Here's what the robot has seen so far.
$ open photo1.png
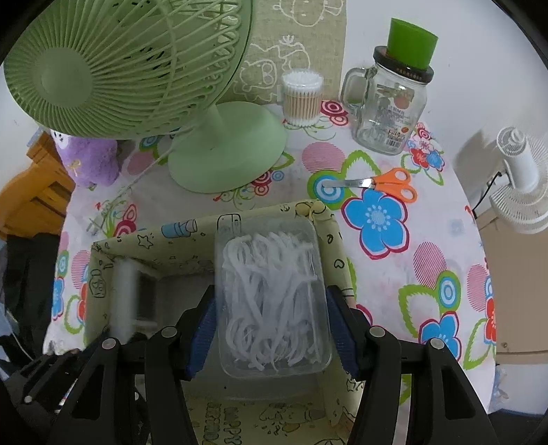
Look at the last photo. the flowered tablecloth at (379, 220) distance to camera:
9 inches
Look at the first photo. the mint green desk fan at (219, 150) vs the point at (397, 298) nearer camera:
the point at (397, 298)
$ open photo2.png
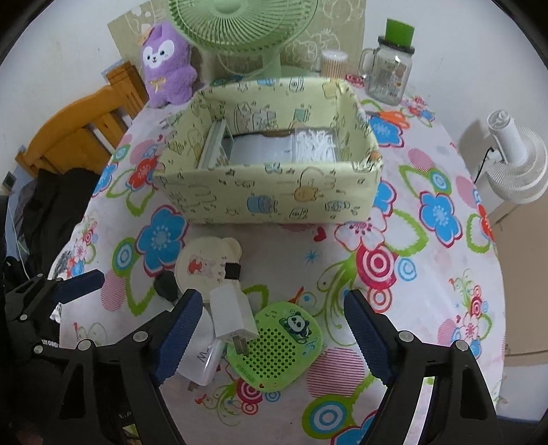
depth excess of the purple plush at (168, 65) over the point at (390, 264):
4 inches
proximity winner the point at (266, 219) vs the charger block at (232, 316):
the charger block at (232, 316)
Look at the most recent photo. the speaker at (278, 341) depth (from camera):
7 inches
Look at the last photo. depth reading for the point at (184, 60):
13 inches
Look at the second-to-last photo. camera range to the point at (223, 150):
10 inches
